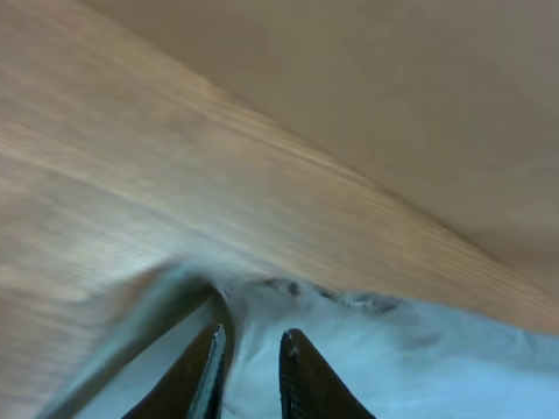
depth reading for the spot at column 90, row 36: 359mm
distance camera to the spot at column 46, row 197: 303mm
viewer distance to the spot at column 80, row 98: 339mm
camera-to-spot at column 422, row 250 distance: 537mm
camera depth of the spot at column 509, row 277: 636mm
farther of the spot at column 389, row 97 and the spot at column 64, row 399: the spot at column 389, row 97
